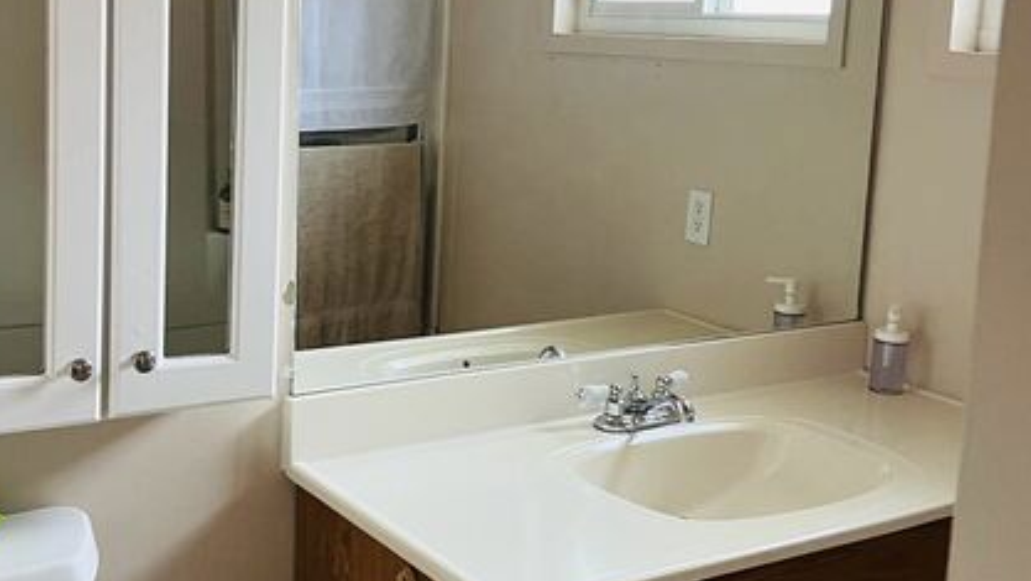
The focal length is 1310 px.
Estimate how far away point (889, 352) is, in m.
2.385
